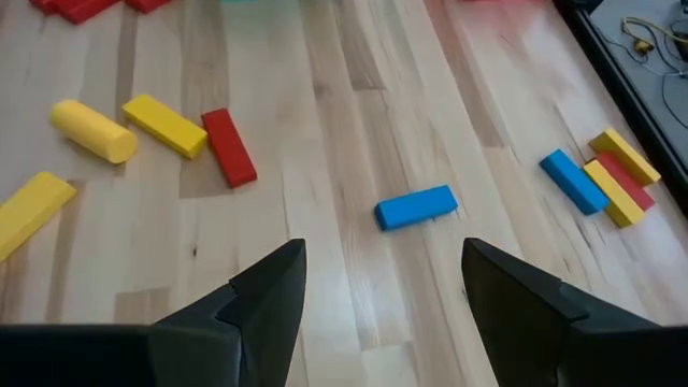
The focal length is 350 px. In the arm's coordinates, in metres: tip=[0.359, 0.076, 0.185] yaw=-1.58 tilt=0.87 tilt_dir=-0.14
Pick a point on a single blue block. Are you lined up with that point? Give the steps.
Single blue block: pixel (415, 206)
Where the gripper would land, going straight down: (327, 333)
Offset right in the picture ≈ 0.077 m
Offset up in the picture ≈ 0.109 m
Picture right, in the arm's axes = (cos(yaw), sin(yaw)) = (cos(-1.58), sin(-1.58)) = (-0.009, -1.000)
Picture up, in the arm's axes = (-sin(yaw), cos(yaw)) = (1.000, -0.009)
Move = offset right · picture right + offset up · picture up = 0.077 · (-0.009, -1.000) + 0.109 · (1.000, -0.009) = (0.108, -0.078) m
Goal = tip + move = (0.359, 0.076) + (0.108, -0.078) = (0.467, -0.002) m
Length of the move = √(0.108² + (-0.078)²) = 0.133 m
Lined up (within 0.02 m)? 0.133 ≥ 0.02, so no
